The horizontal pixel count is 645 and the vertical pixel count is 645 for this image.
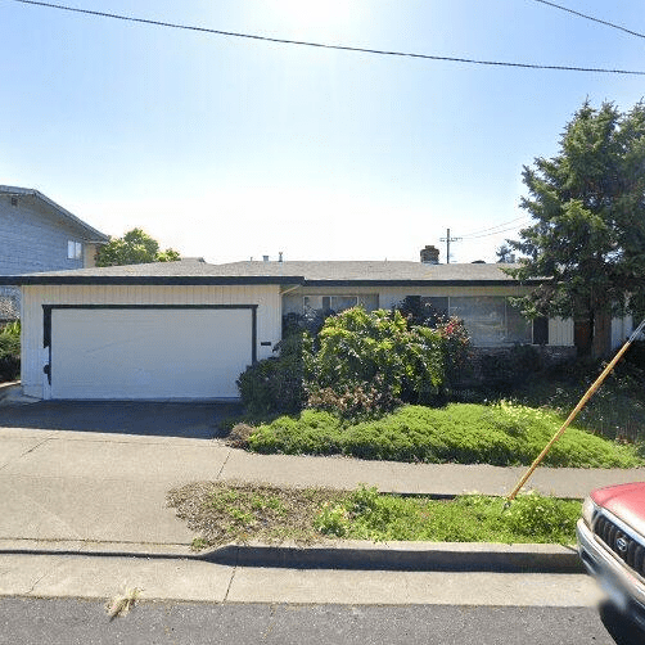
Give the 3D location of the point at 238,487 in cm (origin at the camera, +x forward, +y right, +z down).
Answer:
(562, -94, 185)

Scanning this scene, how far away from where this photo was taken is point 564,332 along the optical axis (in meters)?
11.8

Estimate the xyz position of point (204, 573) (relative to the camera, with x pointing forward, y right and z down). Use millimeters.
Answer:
(4083, -948, 2026)

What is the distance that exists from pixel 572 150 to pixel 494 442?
244 inches

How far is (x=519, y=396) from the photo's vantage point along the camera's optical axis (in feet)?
33.0

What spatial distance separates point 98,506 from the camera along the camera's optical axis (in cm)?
519

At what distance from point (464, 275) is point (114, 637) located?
10790 mm

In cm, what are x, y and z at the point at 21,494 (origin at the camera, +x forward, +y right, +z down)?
(546, -327, 185)

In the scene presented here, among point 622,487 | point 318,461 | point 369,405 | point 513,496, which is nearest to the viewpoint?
point 622,487

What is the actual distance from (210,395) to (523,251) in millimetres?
7456

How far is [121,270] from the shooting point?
38.3 ft

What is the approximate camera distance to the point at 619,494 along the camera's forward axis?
12.1 ft

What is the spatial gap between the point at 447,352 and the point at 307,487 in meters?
5.30

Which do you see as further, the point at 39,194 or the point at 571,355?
the point at 39,194

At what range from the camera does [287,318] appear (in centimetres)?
1141

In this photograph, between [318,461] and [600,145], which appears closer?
[318,461]

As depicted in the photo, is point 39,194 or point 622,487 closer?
point 622,487

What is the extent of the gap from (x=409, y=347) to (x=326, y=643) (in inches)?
261

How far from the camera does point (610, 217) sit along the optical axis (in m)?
9.01

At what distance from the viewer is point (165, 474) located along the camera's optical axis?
612 centimetres

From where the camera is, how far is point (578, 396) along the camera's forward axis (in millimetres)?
9389

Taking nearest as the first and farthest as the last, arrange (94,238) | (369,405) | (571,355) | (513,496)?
(513,496), (369,405), (571,355), (94,238)

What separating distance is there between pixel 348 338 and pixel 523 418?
333cm
